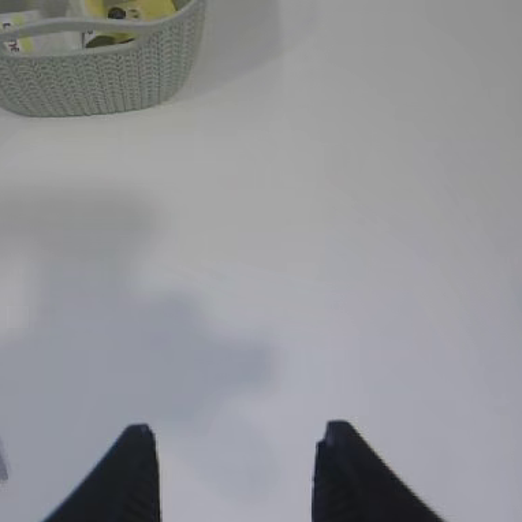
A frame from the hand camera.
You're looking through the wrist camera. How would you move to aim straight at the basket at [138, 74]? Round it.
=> Before approaching the basket, the arm must first move 5 centimetres left and 3 centimetres up.
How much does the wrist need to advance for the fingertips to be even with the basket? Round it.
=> Moving straight along its axis, the tool tip reaches the level of the basket after 29 centimetres.
